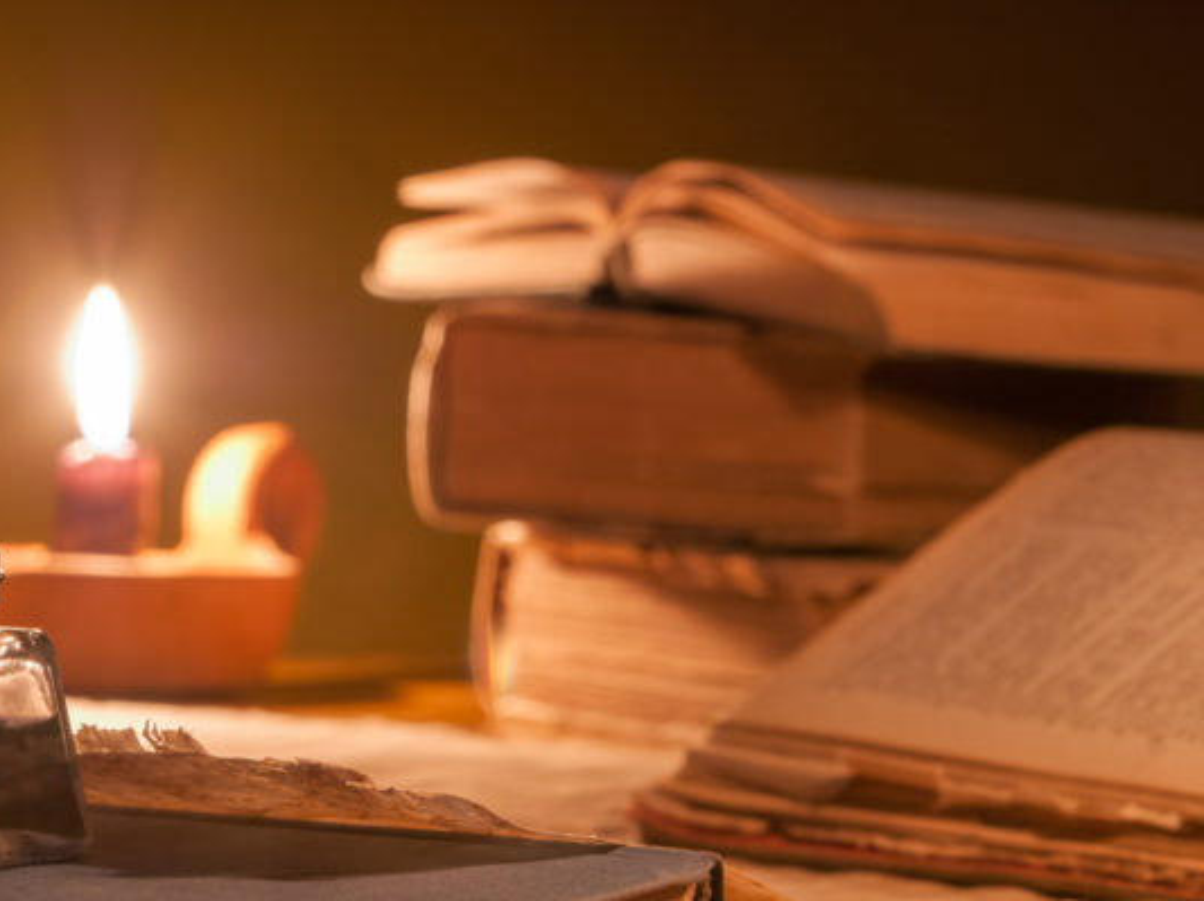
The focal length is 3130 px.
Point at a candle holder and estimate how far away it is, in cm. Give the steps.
Location: (184, 583)
Edges: (59, 660), (319, 491)
Size in pixels = sqrt((319 - 59)^2 + (660 - 491)^2) = 310 px
Physical size: about 9.2 cm
Depth = focal length * physical size / size in pixels = 3130 * 9.2 / 310 = 92.9 cm
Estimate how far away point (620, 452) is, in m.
0.845
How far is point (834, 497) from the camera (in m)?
0.822
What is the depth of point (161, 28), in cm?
119.6
